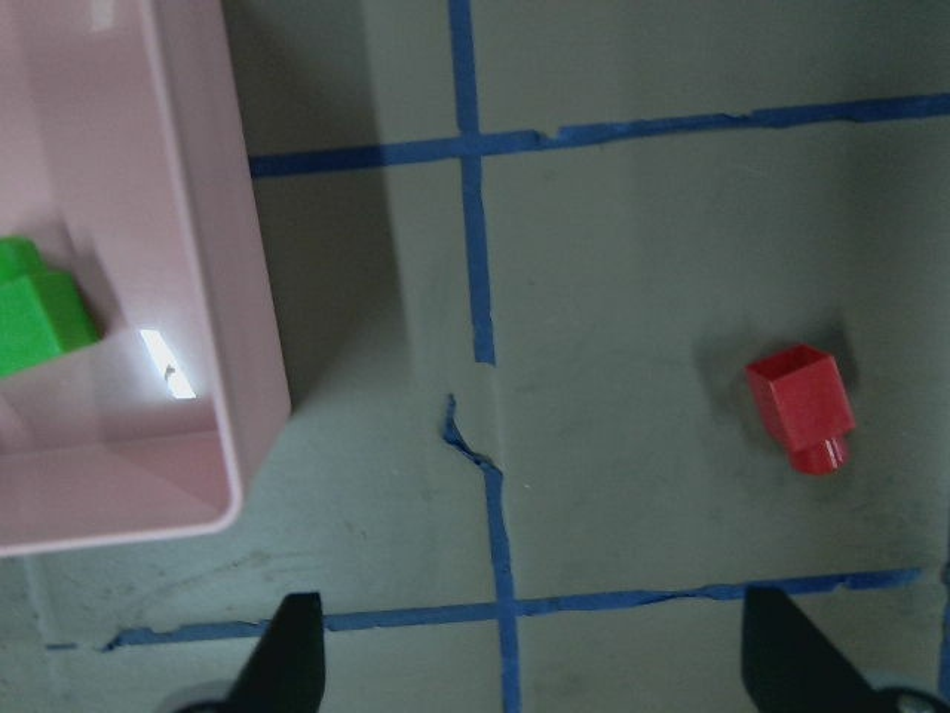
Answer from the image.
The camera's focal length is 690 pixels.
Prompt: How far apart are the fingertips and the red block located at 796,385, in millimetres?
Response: 207 mm.

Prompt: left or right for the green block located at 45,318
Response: Left.

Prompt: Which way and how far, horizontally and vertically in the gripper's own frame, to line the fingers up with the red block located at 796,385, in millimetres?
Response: Right: 132 mm, up: 27 mm.

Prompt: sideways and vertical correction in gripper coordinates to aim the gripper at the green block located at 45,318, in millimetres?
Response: Left: 204 mm, up: 58 mm.

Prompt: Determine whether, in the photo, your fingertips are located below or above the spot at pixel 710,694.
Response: Above.

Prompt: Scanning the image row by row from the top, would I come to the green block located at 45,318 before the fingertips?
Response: Yes.

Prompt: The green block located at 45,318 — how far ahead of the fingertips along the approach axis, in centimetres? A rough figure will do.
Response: 15 cm.

